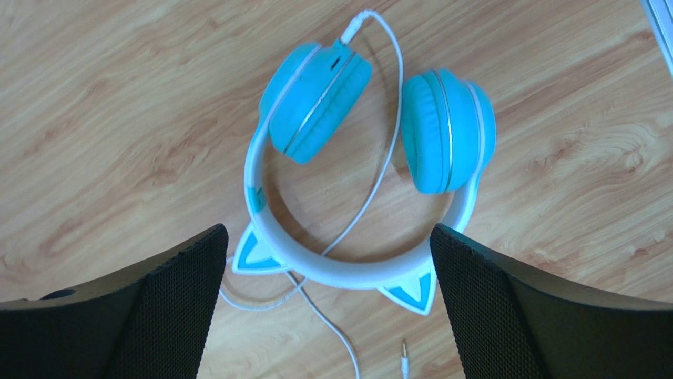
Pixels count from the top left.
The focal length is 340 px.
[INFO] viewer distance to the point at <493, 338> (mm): 92
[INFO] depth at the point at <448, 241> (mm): 128
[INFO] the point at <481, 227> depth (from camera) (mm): 301
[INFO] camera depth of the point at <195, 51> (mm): 280
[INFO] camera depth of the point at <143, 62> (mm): 283
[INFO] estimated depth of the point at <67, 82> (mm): 287
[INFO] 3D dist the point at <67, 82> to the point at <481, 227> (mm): 381
